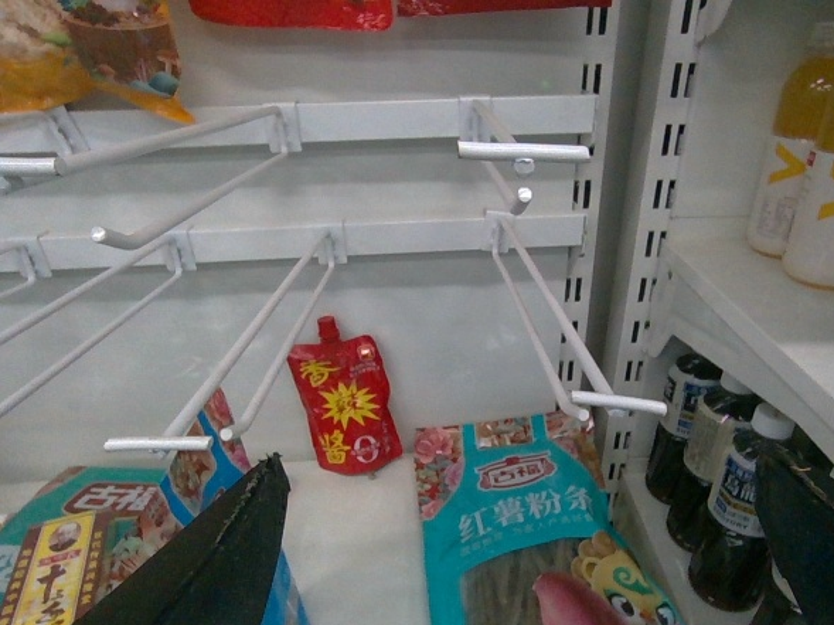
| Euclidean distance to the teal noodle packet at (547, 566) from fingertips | 38.8 centimetres. |
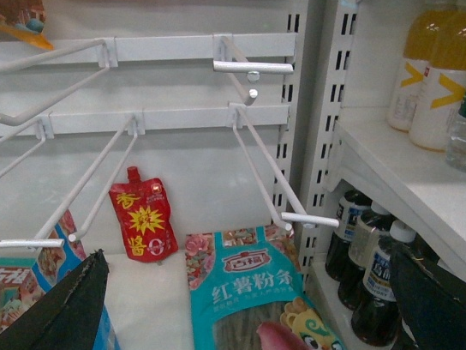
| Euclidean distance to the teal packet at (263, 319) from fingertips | 38.5 centimetres. |
